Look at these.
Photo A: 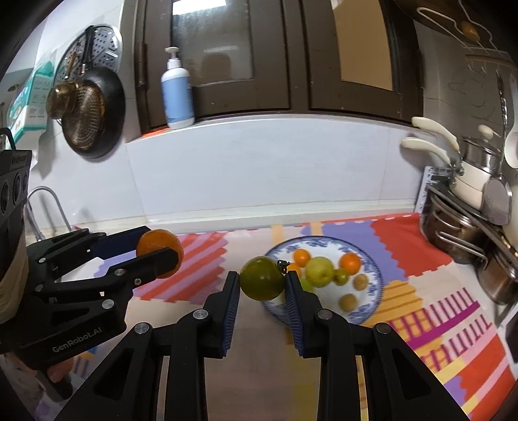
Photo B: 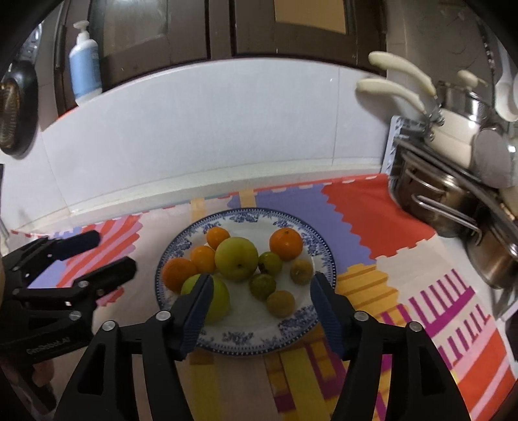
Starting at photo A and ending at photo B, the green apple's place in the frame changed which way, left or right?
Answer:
left
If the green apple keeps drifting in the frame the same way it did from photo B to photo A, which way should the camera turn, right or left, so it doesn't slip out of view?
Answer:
right
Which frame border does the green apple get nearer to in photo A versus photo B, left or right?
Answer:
right
